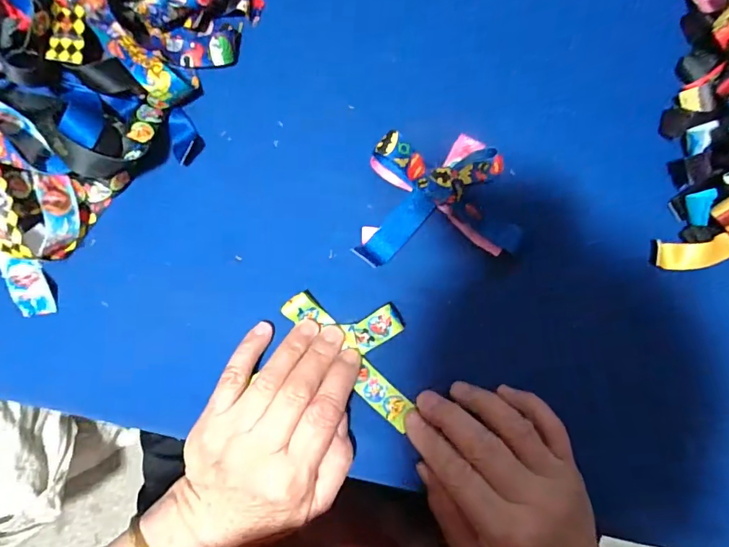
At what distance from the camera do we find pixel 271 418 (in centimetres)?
27.5

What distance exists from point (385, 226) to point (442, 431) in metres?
0.14

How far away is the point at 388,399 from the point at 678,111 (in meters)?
0.31

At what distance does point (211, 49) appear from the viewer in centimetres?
32.1

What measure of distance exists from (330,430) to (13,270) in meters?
0.23

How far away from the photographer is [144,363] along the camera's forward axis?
0.31 metres

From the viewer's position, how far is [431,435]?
300 mm

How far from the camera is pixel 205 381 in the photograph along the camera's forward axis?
31.7cm

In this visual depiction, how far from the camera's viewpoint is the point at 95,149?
0.28m

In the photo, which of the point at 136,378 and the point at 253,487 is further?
the point at 136,378

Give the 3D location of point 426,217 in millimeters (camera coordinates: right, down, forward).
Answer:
(45, -40, 325)

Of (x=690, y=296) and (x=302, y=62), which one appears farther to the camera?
(x=690, y=296)

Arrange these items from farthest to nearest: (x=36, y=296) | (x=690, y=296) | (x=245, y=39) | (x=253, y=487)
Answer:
(x=690, y=296), (x=245, y=39), (x=36, y=296), (x=253, y=487)

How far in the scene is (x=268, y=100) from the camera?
0.33 metres

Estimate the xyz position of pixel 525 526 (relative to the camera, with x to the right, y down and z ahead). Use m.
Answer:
(0.094, 0.148, 0.263)

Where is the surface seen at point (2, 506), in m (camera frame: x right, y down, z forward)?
(-0.654, 0.421, 0.828)

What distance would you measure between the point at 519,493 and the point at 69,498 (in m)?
1.06

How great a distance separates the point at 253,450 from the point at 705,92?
41.4 centimetres

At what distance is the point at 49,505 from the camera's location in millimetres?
762

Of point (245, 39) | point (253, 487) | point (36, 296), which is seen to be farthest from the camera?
point (245, 39)

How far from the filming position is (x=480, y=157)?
0.31m

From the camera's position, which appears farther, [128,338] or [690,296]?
[690,296]

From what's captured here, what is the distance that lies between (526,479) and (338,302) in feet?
0.55
